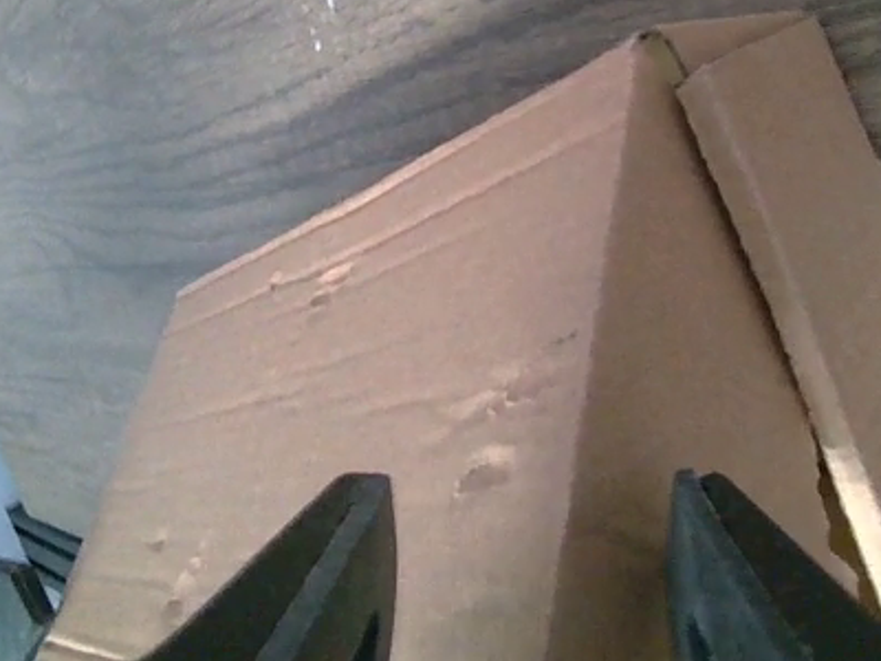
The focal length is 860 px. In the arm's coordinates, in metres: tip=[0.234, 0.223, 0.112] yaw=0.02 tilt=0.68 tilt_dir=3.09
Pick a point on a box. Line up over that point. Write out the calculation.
Box: pixel (657, 272)
Going straight down, the gripper lands at: (532, 521)
Offset right in the picture ~ -0.003 m
Offset up in the picture ~ 0.019 m
Picture right, in the arm's axes = (cos(yaw), sin(yaw)) = (cos(0.02), sin(0.02)) = (1.000, 0.020)
Picture up, in the arm's axes = (-sin(yaw), cos(yaw)) = (-0.020, 1.000)
Move = offset right * picture right + offset up * picture up = -0.003 * (1.000, 0.020) + 0.019 * (-0.020, 1.000) = (-0.003, 0.019) m
Goal = tip + move = (0.234, 0.223) + (-0.003, 0.019) = (0.231, 0.242) m
Length of the move = sqrt((-0.003)**2 + 0.019**2) = 0.019 m
Lined up before the move (within 0.02 m)? 0.019 < 0.02, so yes
